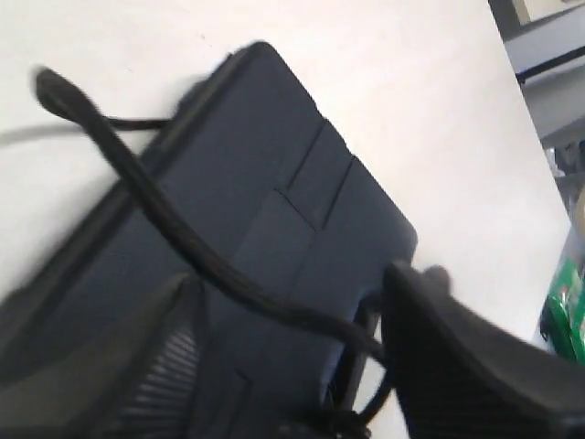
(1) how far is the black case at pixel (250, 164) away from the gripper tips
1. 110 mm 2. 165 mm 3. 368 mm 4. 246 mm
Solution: 2
